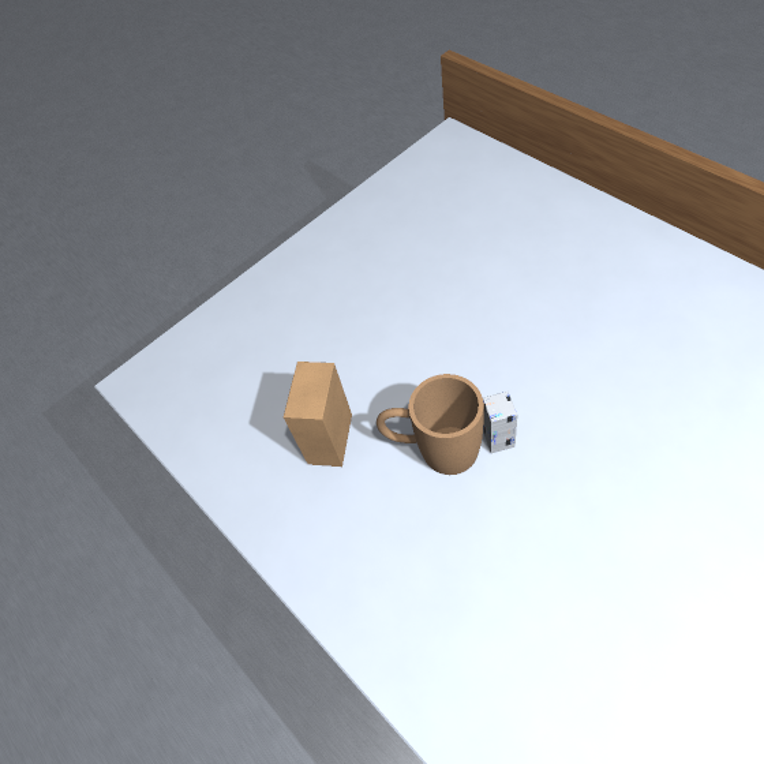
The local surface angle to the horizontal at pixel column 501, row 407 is 0 degrees.
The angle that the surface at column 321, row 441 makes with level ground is 90 degrees.
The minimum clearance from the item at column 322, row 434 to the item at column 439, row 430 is 45 millimetres.
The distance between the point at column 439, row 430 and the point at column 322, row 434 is 151 millimetres.
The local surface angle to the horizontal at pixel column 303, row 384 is 0 degrees.
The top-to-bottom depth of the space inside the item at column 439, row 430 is 99 millimetres.
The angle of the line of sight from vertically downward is 34 degrees.
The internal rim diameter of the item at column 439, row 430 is 67 millimetres.
